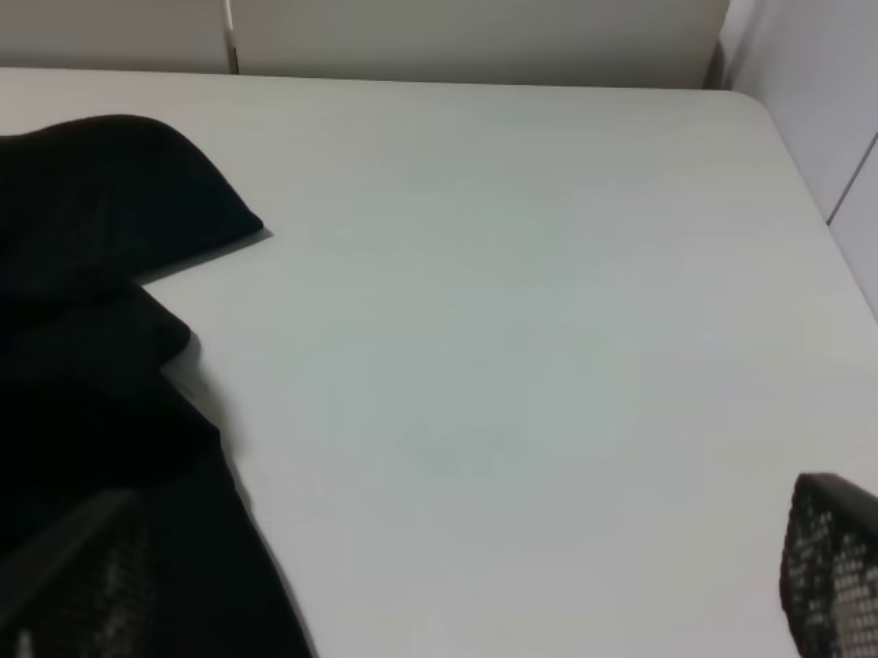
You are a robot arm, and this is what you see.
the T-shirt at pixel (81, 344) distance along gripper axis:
12.8 inches
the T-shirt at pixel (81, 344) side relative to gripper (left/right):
left
